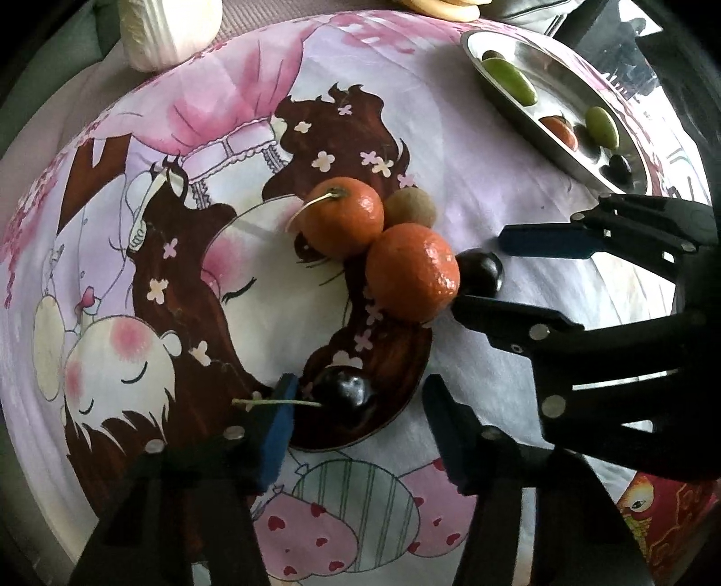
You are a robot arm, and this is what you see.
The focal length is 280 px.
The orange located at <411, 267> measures 3.9 centimeters across.
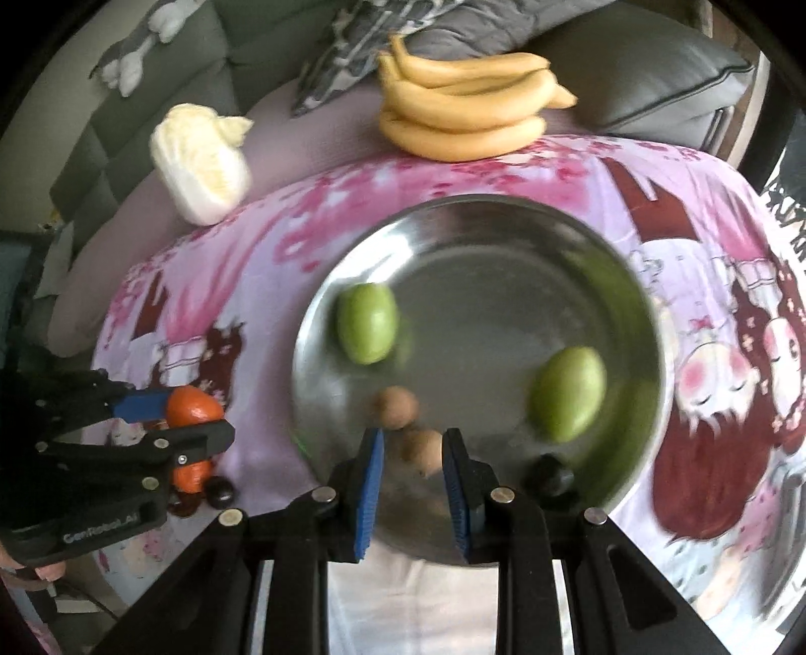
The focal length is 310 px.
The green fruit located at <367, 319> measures 4.1 centimeters across.
